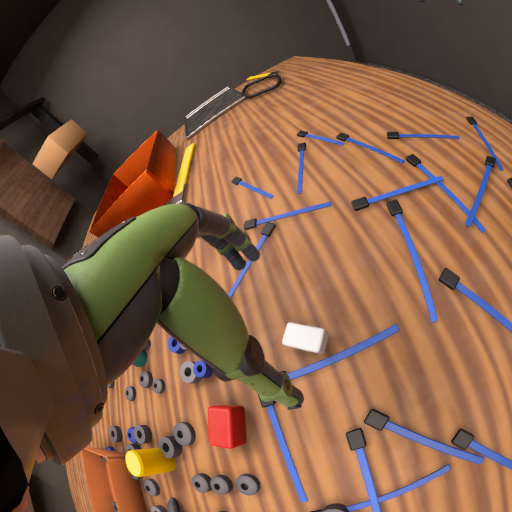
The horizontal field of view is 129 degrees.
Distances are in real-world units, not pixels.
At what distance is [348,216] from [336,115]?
32.9 cm

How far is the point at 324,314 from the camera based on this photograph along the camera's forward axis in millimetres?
284

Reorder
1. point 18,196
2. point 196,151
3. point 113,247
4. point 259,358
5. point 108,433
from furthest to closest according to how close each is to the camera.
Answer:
point 18,196 → point 196,151 → point 108,433 → point 259,358 → point 113,247

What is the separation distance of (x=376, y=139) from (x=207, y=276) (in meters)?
0.459

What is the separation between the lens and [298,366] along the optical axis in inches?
10.51

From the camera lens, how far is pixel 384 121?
0.386 m

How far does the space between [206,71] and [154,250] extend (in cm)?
240.1

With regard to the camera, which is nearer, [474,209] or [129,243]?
[129,243]

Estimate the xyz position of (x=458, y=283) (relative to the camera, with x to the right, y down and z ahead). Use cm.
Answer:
(24.9, 3.4, 20.1)

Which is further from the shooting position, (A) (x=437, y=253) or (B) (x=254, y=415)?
(B) (x=254, y=415)

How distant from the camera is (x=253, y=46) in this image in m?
1.543

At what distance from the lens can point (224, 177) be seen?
570 millimetres

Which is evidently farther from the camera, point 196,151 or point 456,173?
point 196,151

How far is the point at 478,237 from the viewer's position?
206 millimetres

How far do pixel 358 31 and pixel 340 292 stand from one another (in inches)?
129.30

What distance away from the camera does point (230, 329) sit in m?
0.088

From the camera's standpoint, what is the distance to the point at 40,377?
23 millimetres

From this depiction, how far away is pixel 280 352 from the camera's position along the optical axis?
28.9cm

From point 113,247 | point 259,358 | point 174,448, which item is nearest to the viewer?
point 113,247

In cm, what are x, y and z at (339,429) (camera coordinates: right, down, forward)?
(9.8, 20.4, 20.1)

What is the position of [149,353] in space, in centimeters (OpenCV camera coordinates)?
(-22.3, 20.4, 41.1)

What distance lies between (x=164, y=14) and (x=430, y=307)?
2.567 meters

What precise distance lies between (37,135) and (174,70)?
153.2cm
